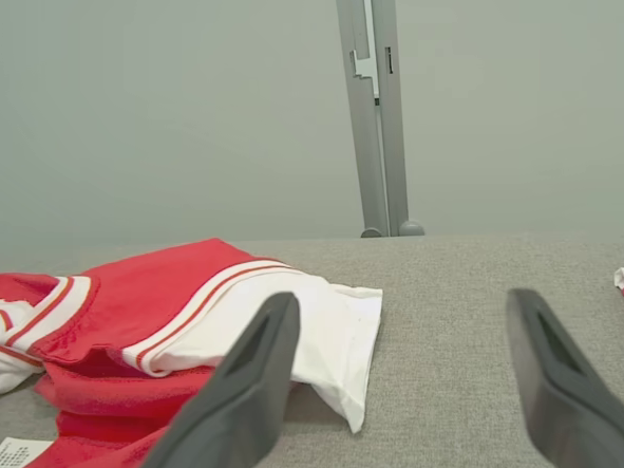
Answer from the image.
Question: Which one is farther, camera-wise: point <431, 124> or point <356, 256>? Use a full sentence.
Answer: Of the two, point <431, 124> and point <356, 256>, the farther is point <431, 124>.

